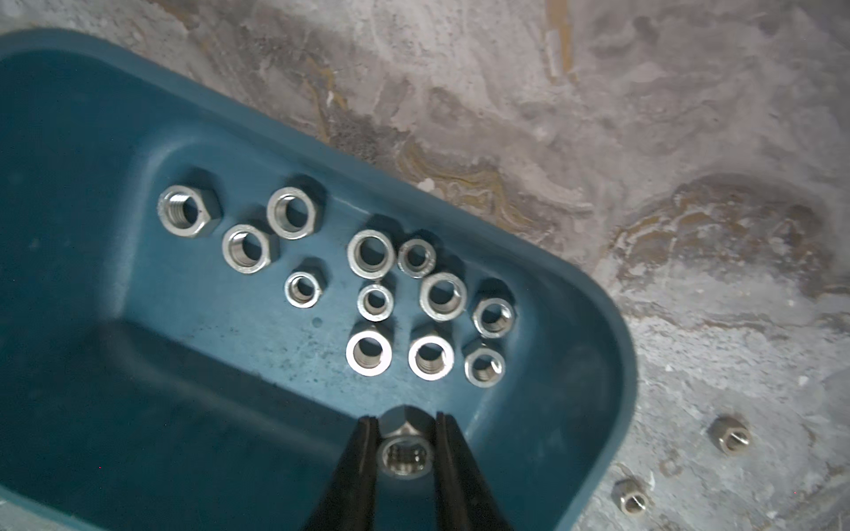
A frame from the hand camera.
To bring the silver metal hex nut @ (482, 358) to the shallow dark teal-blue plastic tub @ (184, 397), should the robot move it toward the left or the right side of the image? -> Left
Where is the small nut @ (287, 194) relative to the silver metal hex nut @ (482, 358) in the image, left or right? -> Left
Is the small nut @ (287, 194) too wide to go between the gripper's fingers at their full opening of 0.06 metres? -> No
